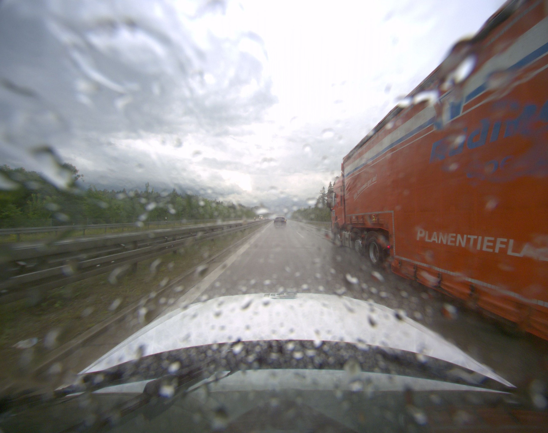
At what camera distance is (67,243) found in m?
3.42

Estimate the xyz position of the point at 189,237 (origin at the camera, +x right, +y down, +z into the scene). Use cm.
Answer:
(-389, 95, 904)

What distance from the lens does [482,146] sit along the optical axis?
281 centimetres

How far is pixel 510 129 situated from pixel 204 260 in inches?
302

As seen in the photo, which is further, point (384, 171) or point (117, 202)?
point (117, 202)

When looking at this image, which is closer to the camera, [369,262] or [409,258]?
[409,258]

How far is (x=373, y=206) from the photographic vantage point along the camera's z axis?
5.98m

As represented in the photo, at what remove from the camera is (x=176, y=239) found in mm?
7176

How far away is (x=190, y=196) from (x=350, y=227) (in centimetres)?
4253

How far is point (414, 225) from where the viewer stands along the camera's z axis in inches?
167

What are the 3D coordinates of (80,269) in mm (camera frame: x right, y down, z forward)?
(-3337, 899, 3468)

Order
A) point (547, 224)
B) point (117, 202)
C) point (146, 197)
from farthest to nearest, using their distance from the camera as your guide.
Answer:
point (146, 197)
point (117, 202)
point (547, 224)

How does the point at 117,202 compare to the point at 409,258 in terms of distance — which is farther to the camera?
the point at 117,202

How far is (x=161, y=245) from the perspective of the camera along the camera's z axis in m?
6.84

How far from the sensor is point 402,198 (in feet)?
15.2

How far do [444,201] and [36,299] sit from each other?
21.7 feet

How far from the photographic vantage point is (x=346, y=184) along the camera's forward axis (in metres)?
8.47

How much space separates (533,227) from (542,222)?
0.36 feet

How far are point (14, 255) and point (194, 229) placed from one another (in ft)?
19.1

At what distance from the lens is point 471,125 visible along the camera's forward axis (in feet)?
9.73

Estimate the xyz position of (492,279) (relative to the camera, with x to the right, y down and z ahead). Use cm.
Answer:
(284, 84, 271)

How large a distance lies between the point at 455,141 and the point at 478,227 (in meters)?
1.37

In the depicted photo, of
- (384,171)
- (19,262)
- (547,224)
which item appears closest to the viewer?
(547,224)
